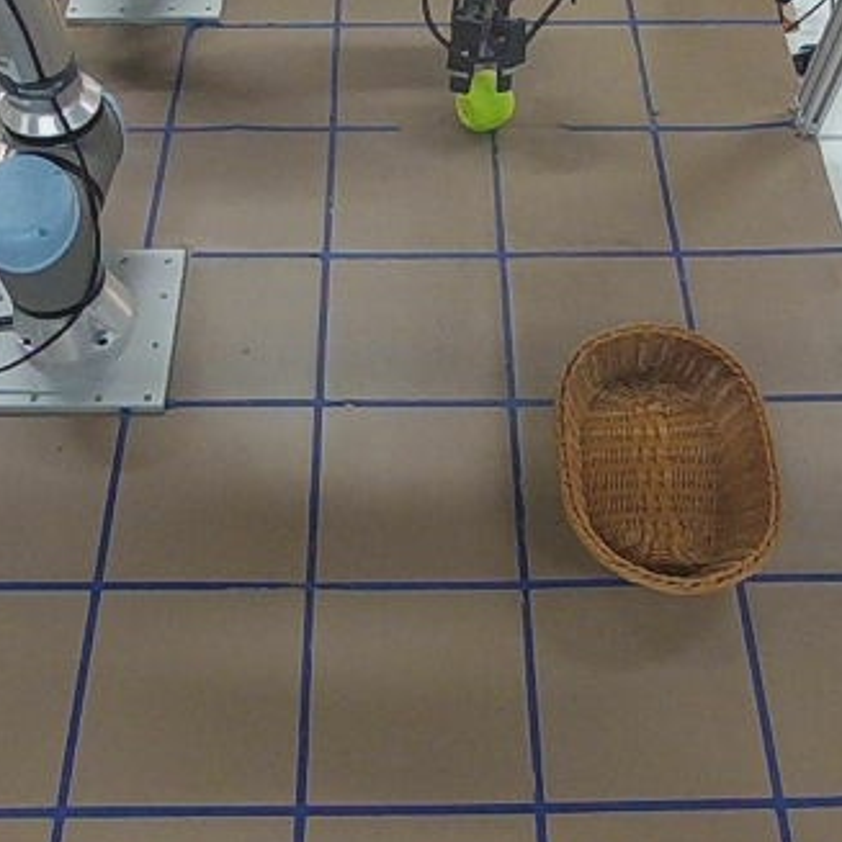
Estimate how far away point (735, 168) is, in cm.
137.7
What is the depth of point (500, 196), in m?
1.351
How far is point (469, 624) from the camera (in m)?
1.042
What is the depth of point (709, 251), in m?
1.300
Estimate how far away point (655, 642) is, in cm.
102.7
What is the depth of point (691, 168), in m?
1.379
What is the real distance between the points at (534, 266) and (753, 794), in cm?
70.7
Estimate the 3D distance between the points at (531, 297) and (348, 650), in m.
0.531
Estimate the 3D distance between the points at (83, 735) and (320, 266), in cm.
66.4
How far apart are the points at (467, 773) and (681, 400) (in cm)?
51.4
